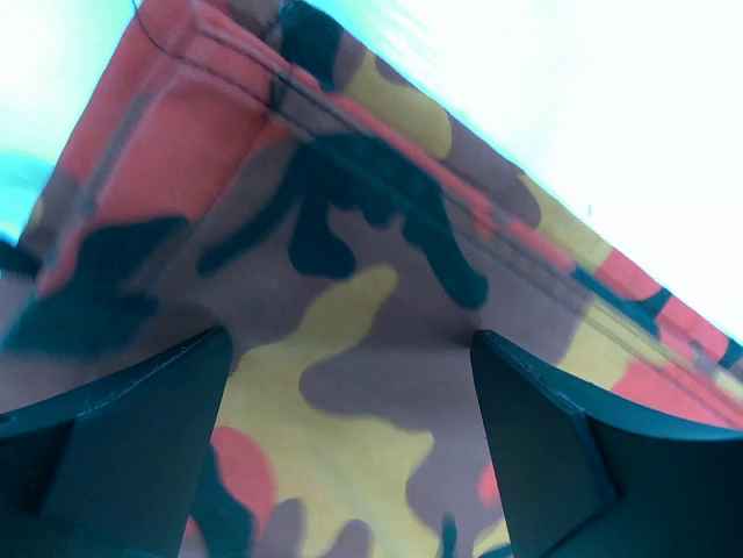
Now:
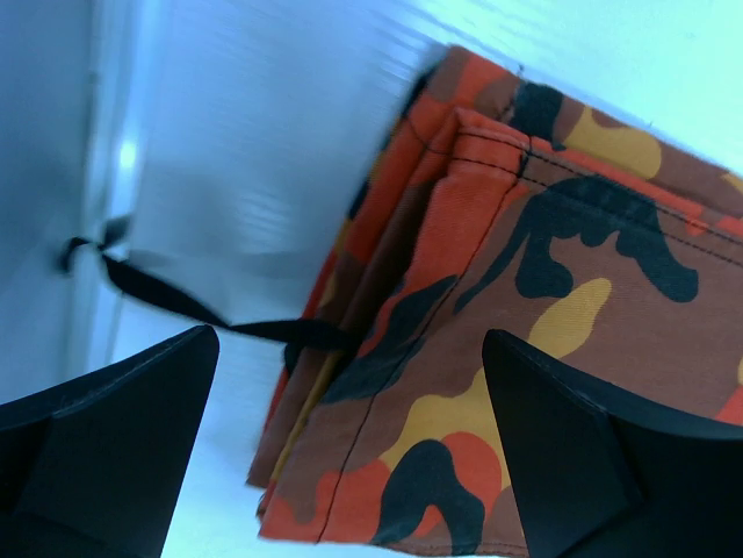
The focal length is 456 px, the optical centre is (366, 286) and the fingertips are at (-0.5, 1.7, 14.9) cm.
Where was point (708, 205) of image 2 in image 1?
[500, 205]
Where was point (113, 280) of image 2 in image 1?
out of view
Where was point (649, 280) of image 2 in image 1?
[437, 279]
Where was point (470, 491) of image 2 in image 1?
[239, 499]
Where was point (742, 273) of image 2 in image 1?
[532, 292]
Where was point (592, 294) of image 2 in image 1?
[376, 283]
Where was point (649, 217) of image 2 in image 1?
[437, 205]
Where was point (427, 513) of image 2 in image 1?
[188, 522]
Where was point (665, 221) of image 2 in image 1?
[453, 213]
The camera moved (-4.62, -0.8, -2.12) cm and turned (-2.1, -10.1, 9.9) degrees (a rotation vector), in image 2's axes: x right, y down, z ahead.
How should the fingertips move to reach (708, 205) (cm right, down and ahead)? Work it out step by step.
Same point in image 1: (500, 205)
Lens distortion: small
Without the rotation = (500, 205) rotated by (2.1, 10.1, -9.9) degrees = (575, 151)
Parallax in x = 575 - 708 = -133 px
Pixels from centre = 575 - 366 = 209 px
Depth = (focal length * move right - pixels from centre * move ahead) / parallax = (456 * (-4.62) - 209 * (-2.12)) / (-133) = (-2106.72 - (-443.08)) / (-133) = -1663.64 / (-133) = 12.5 cm
Right of the camera: about 9.5 cm
Down from the camera: about -2.3 cm
Offset = (right, down, depth) - fingertips = (9.5, -2.3, 12.5) - (-0.5, 1.7, 14.9) = (10.0, -4.0, -2.4) cm
Is that point where the fingertips would close? no
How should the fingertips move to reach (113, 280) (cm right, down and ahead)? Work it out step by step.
Same point in image 1: out of view, so can't triangulate
Estimated depth: about 15.0 cm
Right of the camera: about -8.5 cm
Down from the camera: about -0.2 cm
Offset = (right, down, depth) - fingertips = (-8.5, -0.2, 15.0) - (-0.5, 1.7, 14.9) = (-8.0, -1.9, 0.1) cm
Is that point where the fingertips would close? no
